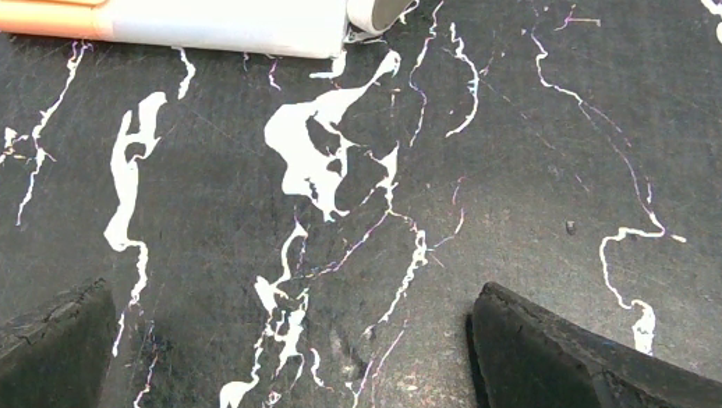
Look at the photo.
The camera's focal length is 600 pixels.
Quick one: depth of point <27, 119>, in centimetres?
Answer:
Close to 18.1 cm.
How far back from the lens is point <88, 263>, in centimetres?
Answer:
It's roughly 16.2 cm from the lens.
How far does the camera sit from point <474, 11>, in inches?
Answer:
7.7 in or so.
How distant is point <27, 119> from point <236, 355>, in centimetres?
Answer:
Around 10.3 cm.
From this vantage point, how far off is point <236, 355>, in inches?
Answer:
Maybe 6.0 in.
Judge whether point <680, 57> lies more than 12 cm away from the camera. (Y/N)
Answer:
Y.
